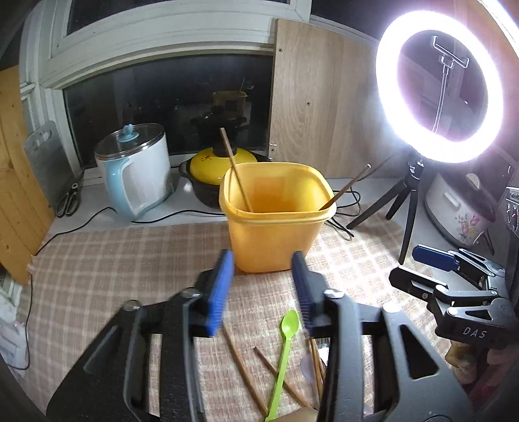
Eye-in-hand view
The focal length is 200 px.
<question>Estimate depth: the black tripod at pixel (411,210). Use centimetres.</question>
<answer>29.8 centimetres</answer>
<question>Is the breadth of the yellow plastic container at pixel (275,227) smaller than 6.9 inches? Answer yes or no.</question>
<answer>Yes</answer>
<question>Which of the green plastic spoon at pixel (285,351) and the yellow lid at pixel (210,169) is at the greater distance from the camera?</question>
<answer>The yellow lid</answer>
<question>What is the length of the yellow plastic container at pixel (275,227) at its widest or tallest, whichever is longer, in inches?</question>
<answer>6.8 inches</answer>
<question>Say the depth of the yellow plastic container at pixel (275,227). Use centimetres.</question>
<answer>22.6 centimetres</answer>
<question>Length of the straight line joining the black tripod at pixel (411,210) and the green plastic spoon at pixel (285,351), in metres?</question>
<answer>0.323 metres</answer>
